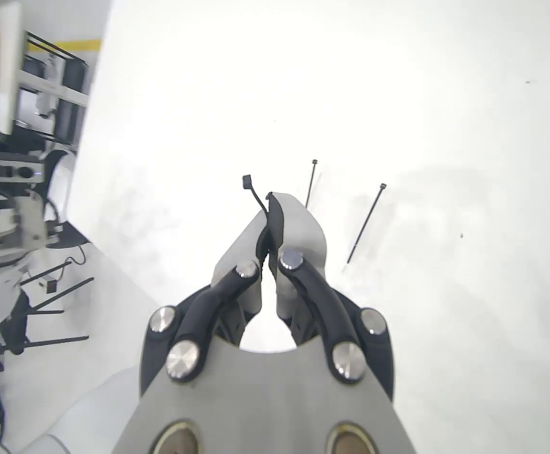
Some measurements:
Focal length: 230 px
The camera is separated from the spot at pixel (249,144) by 305 mm.
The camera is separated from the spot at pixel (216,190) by 338 mm.
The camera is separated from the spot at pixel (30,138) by 1941 mm.
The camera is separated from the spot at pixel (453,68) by 194 mm.
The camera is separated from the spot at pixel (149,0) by 394 mm.
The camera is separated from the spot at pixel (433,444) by 221 mm.
